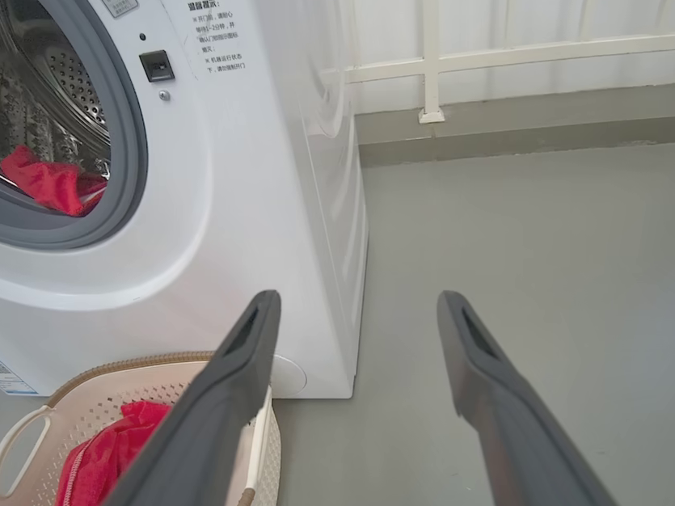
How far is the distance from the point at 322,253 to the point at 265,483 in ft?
0.76

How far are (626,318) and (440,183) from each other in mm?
484

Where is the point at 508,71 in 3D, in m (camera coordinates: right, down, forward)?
(0.464, -0.495, 1.062)

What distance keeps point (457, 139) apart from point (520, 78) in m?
0.30

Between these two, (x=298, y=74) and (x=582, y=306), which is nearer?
(x=298, y=74)

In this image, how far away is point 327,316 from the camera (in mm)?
423

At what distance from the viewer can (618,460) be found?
1.381 feet

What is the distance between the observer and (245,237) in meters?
0.37

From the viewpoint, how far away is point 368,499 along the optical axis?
43.8cm

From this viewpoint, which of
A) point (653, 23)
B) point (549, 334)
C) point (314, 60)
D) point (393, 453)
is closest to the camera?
point (314, 60)

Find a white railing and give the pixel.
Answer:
(557, 49)

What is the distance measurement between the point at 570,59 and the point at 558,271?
27.97 inches

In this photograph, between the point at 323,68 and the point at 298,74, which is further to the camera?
the point at 323,68

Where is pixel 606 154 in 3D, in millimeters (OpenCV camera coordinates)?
(625, -228, 904)

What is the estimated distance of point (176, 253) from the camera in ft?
1.32

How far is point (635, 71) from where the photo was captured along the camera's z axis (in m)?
1.02

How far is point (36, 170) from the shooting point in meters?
0.45

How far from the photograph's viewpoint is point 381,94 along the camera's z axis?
1.07 metres
